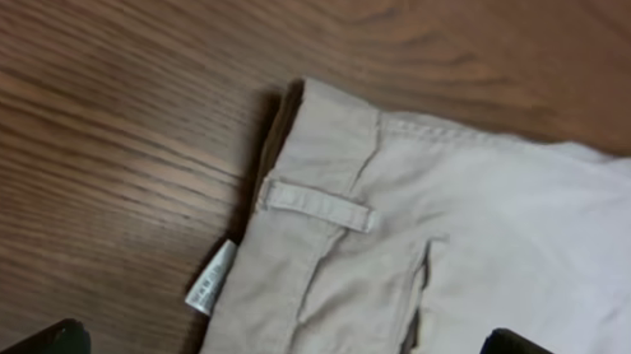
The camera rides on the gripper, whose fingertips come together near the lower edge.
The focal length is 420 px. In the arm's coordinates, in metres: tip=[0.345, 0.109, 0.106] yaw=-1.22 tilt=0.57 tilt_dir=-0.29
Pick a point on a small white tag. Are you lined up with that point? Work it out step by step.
Small white tag: at (203, 293)
Spot straight below the gripper: (204, 265)
Error right in the image ≈ -0.001 m
Error up in the image ≈ -0.014 m
Image right, in the arm's axes = (cos(yaw), sin(yaw)) = (cos(-1.22), sin(-1.22)) = (0.344, -0.939)
Image up, in the arm's axes = (-sin(yaw), cos(yaw)) = (0.939, 0.344)
Move = error right × image right + error up × image up = -0.001 × (0.344, -0.939) + (-0.014) × (0.939, 0.344) = (-0.013, -0.004) m
Target = tip + move = (0.345, 0.109) + (-0.013, -0.004) = (0.332, 0.105) m
Distance to move = √((-0.013)² + (-0.004)²) = 0.014 m
Lined up (within 0.02 m)? 0.014 < 0.02, so yes
